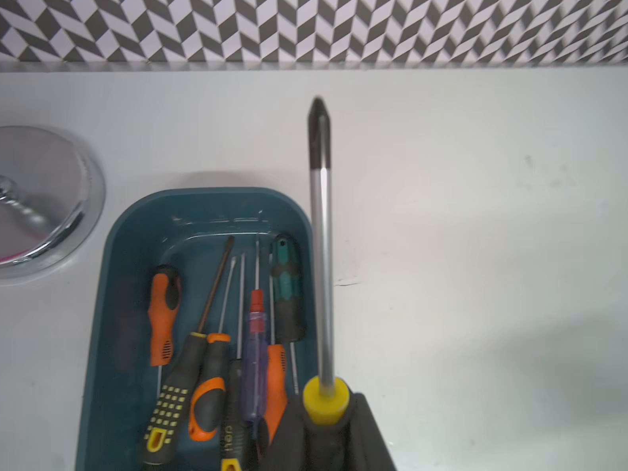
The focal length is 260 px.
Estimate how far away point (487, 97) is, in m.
0.418
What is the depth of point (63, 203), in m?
0.258
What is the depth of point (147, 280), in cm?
25.6
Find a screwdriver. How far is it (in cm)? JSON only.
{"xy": [208, 395], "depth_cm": 22.3}
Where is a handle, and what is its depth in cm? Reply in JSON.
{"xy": [166, 280], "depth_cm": 24.9}
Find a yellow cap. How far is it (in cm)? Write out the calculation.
Pixel: (324, 409)
Opposite edges: (303, 399), (348, 403)
Apparent span = √((348 - 303)² + (403 - 399)²) = 45 px
Actual span ≈ 1.4 cm
Distance = focal length · actual span / apparent span = 260 · 1.4 / 45 = 8.1 cm
